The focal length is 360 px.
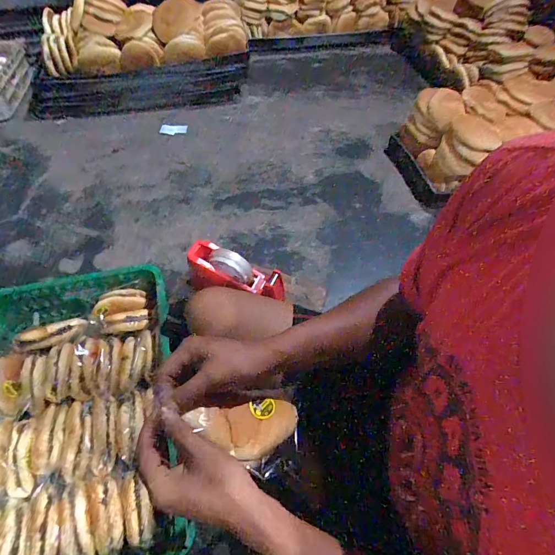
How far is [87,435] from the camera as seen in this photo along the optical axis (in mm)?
774

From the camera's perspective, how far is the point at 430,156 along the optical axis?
1.27 meters

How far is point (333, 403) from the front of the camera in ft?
1.39

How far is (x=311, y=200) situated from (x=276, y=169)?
0.652ft

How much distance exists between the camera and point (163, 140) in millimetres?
1562

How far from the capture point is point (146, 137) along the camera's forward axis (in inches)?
61.71

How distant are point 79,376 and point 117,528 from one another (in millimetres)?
328

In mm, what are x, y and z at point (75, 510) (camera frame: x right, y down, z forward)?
(-373, 429, 670)

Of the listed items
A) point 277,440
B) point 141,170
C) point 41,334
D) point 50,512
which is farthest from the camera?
point 141,170

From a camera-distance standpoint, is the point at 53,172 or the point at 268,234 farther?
the point at 53,172

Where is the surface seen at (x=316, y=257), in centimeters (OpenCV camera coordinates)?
(12.7, -6.6, 119.0)

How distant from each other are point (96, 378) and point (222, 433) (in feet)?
1.91

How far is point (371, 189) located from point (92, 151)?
1075mm

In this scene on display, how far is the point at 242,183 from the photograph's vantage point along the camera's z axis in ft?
4.50

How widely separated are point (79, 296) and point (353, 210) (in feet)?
3.07

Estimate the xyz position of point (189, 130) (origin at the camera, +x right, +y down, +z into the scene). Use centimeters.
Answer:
(-37.3, -62.0, 153.8)

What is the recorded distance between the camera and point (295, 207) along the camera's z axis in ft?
4.30

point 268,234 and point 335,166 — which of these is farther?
point 335,166

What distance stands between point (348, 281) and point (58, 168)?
3.779ft

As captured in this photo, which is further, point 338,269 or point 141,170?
point 141,170

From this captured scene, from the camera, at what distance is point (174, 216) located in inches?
50.77

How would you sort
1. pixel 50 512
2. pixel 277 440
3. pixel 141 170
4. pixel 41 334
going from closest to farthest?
pixel 277 440 < pixel 50 512 < pixel 41 334 < pixel 141 170

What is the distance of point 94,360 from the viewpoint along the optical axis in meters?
0.84
